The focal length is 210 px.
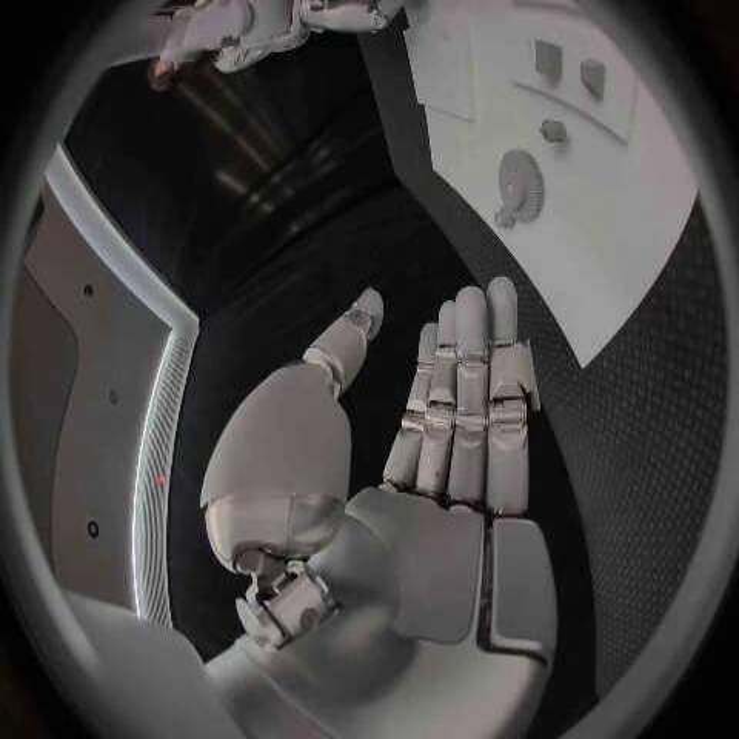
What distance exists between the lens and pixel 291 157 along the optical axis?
113.8 centimetres

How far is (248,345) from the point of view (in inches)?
56.43

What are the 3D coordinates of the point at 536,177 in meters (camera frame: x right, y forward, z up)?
(0.143, 0.122, 0.136)

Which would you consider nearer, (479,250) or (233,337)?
(479,250)

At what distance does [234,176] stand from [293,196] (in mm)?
472

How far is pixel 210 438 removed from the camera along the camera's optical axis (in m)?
1.269

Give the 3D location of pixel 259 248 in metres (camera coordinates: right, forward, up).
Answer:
(-0.994, 1.579, 0.862)

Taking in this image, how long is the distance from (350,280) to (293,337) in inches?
18.96

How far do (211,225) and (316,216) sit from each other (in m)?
0.880

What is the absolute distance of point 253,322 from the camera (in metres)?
1.502

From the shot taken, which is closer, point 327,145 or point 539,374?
point 539,374

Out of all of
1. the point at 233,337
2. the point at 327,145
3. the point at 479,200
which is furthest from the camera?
the point at 233,337

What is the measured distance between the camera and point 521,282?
22.5 cm

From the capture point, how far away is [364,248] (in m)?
1.422

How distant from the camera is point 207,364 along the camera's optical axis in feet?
5.028

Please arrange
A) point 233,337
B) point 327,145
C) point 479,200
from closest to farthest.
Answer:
1. point 479,200
2. point 327,145
3. point 233,337

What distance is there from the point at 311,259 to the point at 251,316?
24.03 inches

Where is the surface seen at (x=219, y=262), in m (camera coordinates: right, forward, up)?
(-1.368, 1.497, 0.779)

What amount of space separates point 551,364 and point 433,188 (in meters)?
0.361

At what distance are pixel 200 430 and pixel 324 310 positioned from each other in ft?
4.099

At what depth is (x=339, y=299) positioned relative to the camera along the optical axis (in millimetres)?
1328

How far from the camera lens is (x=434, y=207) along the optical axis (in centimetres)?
41.5

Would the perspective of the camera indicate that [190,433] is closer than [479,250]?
No
